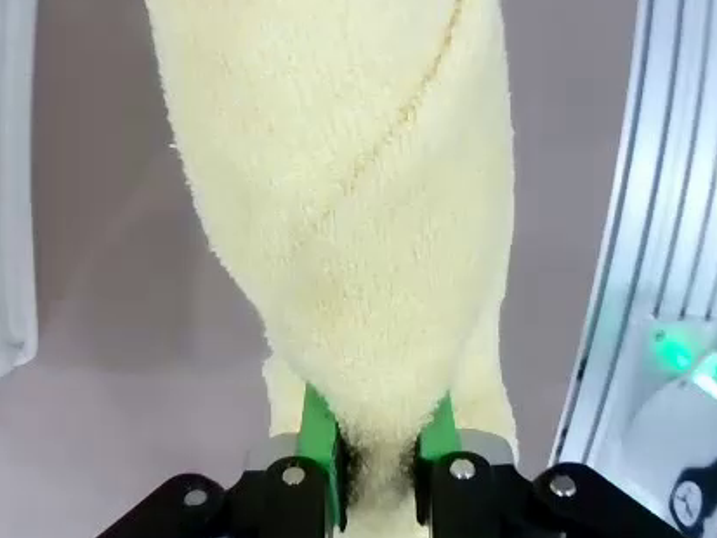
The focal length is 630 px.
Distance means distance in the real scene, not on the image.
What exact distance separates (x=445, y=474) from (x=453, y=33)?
76 millimetres

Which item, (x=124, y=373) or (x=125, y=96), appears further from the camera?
(x=124, y=373)

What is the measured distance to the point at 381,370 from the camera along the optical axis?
0.385 ft

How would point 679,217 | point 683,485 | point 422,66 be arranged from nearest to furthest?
point 422,66, point 683,485, point 679,217

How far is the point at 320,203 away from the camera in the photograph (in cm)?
10.5

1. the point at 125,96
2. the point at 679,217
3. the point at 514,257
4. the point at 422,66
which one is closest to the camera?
the point at 422,66

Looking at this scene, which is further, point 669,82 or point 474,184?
point 669,82

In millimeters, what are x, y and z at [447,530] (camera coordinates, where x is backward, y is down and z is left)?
(-94, 42, -14)

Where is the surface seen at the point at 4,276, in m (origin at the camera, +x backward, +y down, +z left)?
(-0.301, 0.007, 0.189)

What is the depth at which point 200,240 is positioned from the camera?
32.9 cm

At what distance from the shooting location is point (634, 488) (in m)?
0.534

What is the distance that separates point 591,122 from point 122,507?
37.6 cm

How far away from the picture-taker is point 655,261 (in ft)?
1.654

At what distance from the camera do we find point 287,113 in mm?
100

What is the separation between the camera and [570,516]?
0.095 m

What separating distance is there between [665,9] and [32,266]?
499mm

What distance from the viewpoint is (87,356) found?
1.137 feet

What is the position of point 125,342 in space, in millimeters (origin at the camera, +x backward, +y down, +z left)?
(-345, 44, 134)

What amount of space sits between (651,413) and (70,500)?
48.1 centimetres

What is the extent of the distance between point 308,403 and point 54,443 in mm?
313

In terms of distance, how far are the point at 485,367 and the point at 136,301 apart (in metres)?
0.254

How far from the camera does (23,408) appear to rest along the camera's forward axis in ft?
1.168

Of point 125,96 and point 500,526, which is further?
point 125,96
